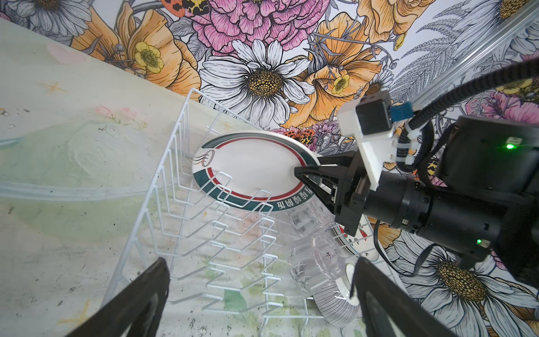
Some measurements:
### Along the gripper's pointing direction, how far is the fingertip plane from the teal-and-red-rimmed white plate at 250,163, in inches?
roughly 7.5 inches

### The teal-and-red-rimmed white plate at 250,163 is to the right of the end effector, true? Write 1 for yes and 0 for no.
0

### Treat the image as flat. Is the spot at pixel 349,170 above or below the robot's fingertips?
above

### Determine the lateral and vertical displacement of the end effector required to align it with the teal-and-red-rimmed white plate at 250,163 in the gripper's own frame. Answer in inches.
0.6 inches left and 1.5 inches down

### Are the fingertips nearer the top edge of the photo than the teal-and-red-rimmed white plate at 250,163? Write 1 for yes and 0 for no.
0

